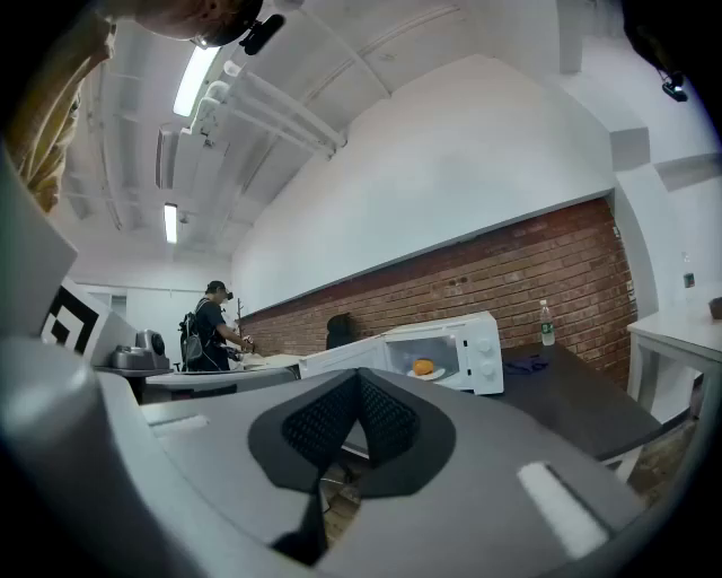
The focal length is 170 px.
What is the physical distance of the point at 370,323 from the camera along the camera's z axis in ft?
4.35

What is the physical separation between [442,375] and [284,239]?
2128 mm

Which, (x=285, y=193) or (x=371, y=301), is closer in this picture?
(x=371, y=301)

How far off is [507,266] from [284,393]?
3.668 ft

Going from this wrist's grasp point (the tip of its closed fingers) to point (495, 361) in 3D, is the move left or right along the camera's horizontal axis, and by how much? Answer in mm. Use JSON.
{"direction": "right", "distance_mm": 416}

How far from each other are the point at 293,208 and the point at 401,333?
1988mm

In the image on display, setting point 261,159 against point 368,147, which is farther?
point 261,159

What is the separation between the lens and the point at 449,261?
3.230ft

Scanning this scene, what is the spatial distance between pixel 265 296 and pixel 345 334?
163.7 centimetres

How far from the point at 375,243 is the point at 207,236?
4.13 meters

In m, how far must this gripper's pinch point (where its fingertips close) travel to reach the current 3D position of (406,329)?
0.64

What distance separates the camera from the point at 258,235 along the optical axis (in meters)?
2.65

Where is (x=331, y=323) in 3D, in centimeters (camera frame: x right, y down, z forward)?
(-26.8, 32.1, 145.6)

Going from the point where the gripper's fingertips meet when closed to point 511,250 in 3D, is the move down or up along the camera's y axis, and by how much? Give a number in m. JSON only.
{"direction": "up", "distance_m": 0.259}

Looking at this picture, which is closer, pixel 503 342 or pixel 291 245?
pixel 503 342

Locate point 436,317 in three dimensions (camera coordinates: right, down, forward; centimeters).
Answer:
(47.2, 19.7, 102.2)

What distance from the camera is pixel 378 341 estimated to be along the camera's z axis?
0.67 m

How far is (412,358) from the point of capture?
0.86 metres

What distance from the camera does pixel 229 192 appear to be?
213.7 centimetres

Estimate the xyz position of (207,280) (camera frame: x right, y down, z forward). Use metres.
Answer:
(-3.769, -0.152, 3.306)

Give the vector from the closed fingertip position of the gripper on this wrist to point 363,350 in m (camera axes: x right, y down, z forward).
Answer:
(0.015, 0.181, 0.494)

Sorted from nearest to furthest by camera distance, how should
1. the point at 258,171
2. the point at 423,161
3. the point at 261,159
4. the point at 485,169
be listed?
the point at 485,169
the point at 423,161
the point at 261,159
the point at 258,171

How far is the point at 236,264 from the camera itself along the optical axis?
3.59 metres

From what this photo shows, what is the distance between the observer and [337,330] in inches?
53.83

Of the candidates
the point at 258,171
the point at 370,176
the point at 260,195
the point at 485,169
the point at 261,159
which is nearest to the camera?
the point at 485,169

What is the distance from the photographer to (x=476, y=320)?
1.677ft

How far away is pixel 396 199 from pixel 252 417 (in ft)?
4.09
